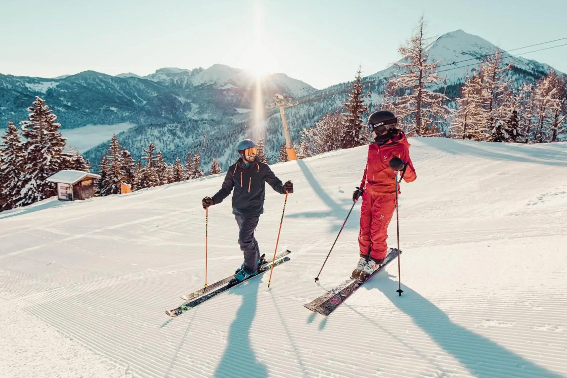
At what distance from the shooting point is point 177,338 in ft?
11.2

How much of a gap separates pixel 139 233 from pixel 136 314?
5.10 m

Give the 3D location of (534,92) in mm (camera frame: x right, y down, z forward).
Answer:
(23676, -9026, 25584)

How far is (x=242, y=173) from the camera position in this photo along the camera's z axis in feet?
14.8

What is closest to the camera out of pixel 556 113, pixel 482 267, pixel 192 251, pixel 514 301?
pixel 514 301

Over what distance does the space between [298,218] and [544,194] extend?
5.76 metres

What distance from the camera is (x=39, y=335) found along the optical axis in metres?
3.85

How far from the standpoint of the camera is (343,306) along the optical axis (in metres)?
3.45

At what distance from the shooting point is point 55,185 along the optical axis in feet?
91.3

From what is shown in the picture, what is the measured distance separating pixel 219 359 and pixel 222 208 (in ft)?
24.1

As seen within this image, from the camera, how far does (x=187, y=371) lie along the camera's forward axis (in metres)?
2.85

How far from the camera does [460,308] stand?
9.85ft

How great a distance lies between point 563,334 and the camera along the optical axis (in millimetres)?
2279

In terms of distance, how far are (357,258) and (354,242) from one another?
0.80m

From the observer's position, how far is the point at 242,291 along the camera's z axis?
4.40 metres

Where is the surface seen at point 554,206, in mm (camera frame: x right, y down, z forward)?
(5245, 331, 5404)

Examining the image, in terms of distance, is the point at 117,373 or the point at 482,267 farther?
the point at 482,267

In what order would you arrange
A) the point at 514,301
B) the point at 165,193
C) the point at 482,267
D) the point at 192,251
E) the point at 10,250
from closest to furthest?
1. the point at 514,301
2. the point at 482,267
3. the point at 192,251
4. the point at 10,250
5. the point at 165,193

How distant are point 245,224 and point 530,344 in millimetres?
3450

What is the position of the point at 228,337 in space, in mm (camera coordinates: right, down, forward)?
(-543, 1518, 3287)

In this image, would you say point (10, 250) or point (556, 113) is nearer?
point (10, 250)

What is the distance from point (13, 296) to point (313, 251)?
494cm
